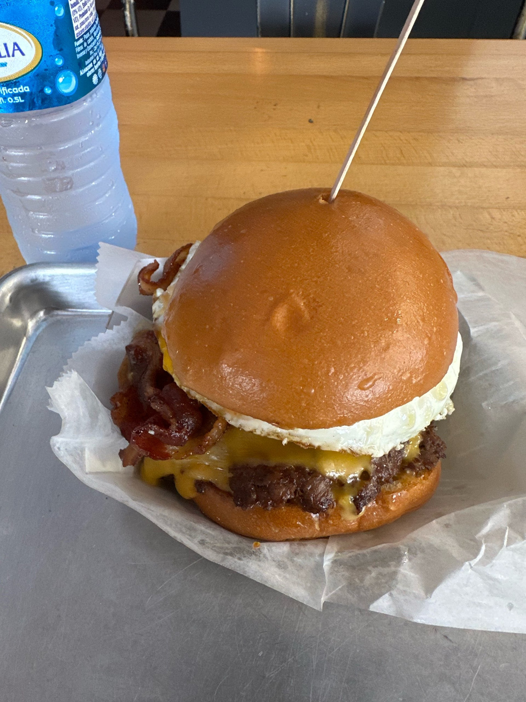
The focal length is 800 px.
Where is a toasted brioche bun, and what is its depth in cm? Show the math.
Pixel: (313, 311)
Endpoints: (164, 323), (453, 300)
Size in the image = √((453 - 164)² + (323 - 300)²) = 290 px
Actual size ≈ 10.3 cm
Distance = focal length · actual size / size in the image = 800 · 10.3 / 290 = 28.4 cm
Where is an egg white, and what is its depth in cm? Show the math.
Pixel: (344, 435)
Endpoints: (174, 376), (445, 416)
Size in the image = √((445 - 174)² + (416 - 376)²) = 274 px
Actual size ≈ 10.4 cm
Distance = focal length · actual size / size in the image = 800 · 10.4 / 274 = 30.4 cm
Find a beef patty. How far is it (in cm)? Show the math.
Pixel: (322, 485)
Endpoints: (197, 490), (444, 456)
Size in the image = √((444 - 197)² + (490 - 456)²) = 249 px
Actual size ≈ 9.6 cm
Distance = focal length · actual size / size in the image = 800 · 9.6 / 249 = 30.8 cm
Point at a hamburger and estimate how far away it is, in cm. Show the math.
Pixel: (294, 368)
Endpoints: (198, 505), (403, 216)
Size in the image = √((403 - 198)² + (505 - 216)²) = 354 px
Actual size ≈ 13.1 cm
Distance = focal length · actual size / size in the image = 800 · 13.1 / 354 = 29.6 cm
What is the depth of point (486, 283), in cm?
38.3
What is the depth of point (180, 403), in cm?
31.6
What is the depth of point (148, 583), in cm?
32.3
